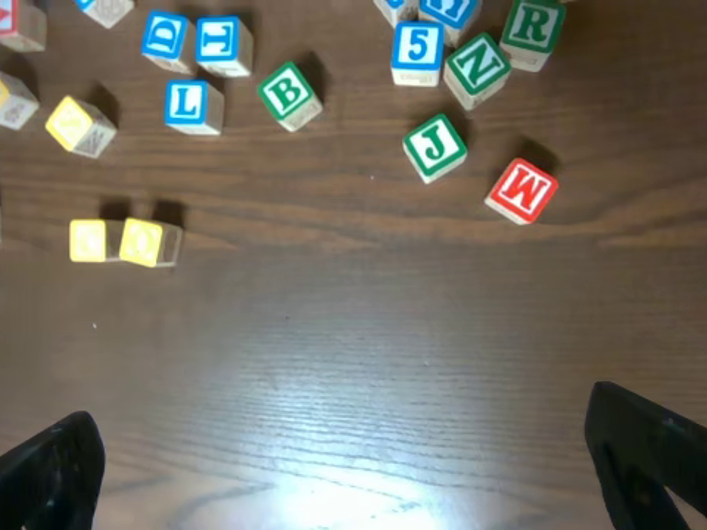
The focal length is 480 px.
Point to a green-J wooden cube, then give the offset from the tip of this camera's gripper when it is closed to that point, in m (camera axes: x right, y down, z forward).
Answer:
(435, 146), offset (0.056, -0.108, 0.204)

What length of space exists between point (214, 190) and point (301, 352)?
13.7cm

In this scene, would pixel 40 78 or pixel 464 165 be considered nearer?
pixel 464 165

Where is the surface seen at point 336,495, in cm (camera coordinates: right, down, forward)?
(-1.3, 16.8, 34.8)

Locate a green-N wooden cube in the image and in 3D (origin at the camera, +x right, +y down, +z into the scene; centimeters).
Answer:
(475, 66), at (7.3, -12.1, 29.3)

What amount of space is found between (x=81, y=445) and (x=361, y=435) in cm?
27.7

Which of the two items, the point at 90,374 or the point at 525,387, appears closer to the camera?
the point at 525,387

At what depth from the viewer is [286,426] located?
35.2 centimetres

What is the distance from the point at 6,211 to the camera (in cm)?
38.2

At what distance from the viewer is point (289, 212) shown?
345mm

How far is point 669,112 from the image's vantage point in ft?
1.008

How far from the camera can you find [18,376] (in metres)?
0.386

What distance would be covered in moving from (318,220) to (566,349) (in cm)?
18.7

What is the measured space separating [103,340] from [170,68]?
8.64 inches

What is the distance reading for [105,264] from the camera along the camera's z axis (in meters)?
0.369

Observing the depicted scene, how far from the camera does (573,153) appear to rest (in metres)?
0.316

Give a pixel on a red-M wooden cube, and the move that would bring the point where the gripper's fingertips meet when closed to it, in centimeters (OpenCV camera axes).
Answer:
(519, 189), offset (10.5, -8.0, 19.8)

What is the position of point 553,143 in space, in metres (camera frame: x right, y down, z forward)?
(0.129, -0.079, 0.318)

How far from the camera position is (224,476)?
1.184 ft
